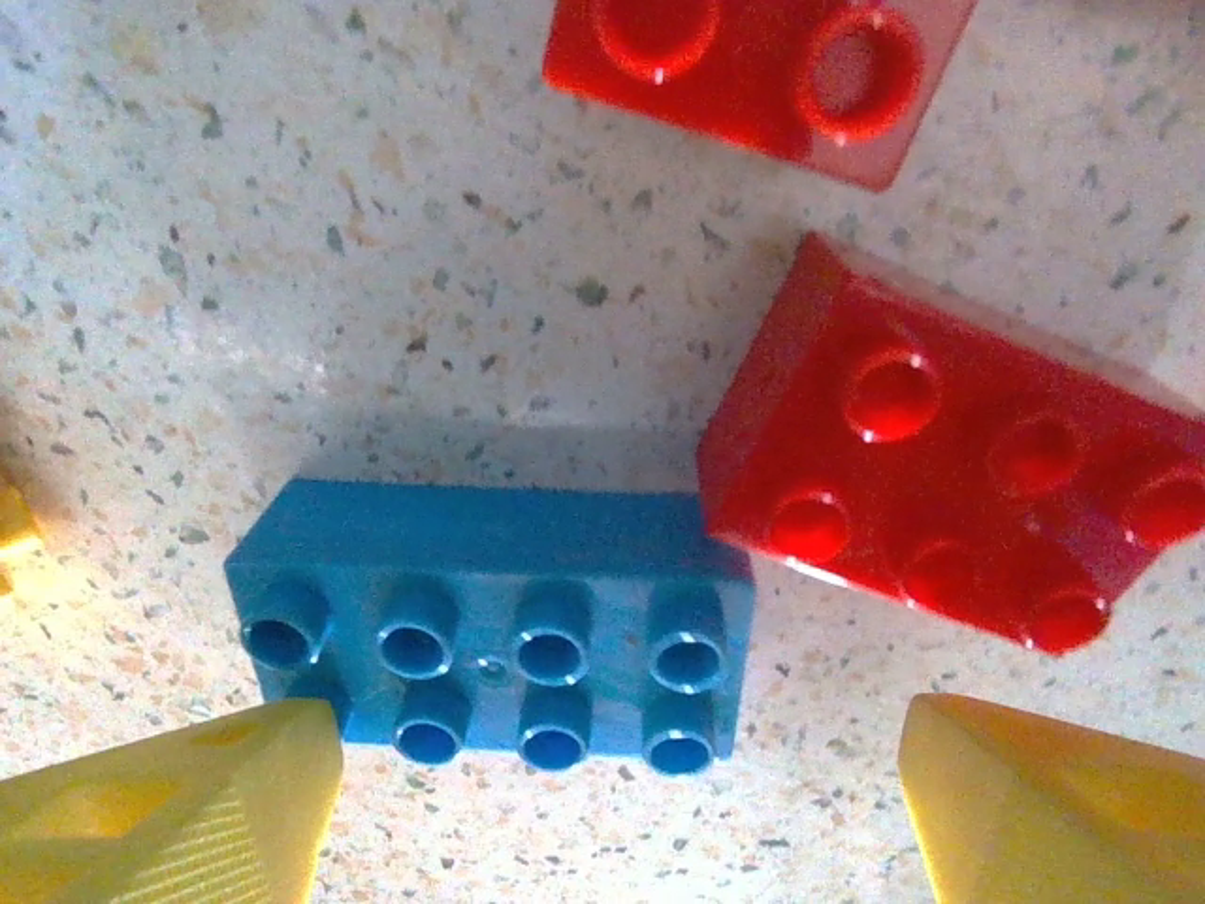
I need the width of the blue brick at column 494, row 565. (in meters) Reply in plain English. 0.036 meters
what length is the blue brick at column 494, row 565
(in meters) Reply in plain English. 0.060 meters.
If you stretched a string from the red brick at column 961, row 452 straight to the blue brick at column 494, row 565, how long would it be? (in meters) Reply in plain English. The distance is about 0.052 meters.
